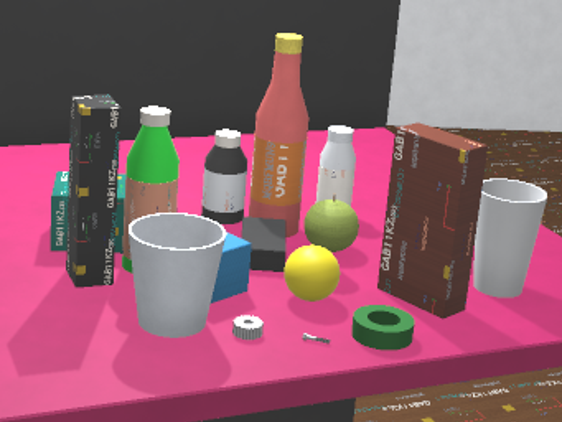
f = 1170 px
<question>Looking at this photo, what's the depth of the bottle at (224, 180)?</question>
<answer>1.35 metres</answer>
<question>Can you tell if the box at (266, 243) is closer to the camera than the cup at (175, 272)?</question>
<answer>no</answer>
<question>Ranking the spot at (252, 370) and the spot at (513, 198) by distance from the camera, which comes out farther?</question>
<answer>the spot at (513, 198)</answer>
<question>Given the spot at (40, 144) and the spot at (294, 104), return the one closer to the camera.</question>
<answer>the spot at (294, 104)</answer>
